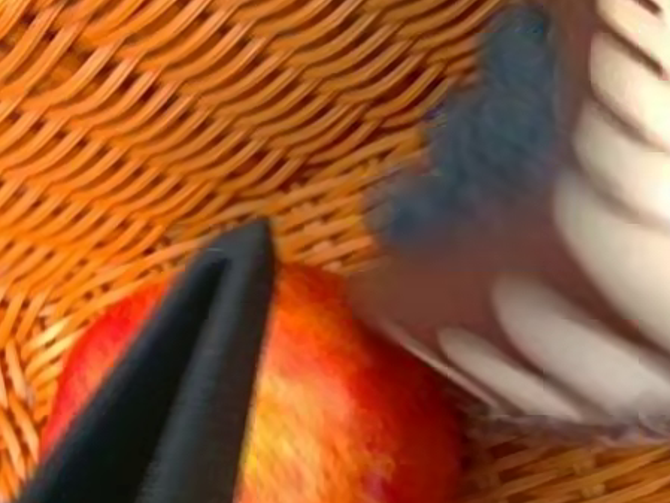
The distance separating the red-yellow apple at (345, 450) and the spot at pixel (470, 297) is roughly 3.6 centimetres.
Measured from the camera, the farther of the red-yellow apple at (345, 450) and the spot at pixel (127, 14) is the spot at pixel (127, 14).
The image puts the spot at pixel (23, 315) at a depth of 29.2 centimetres.
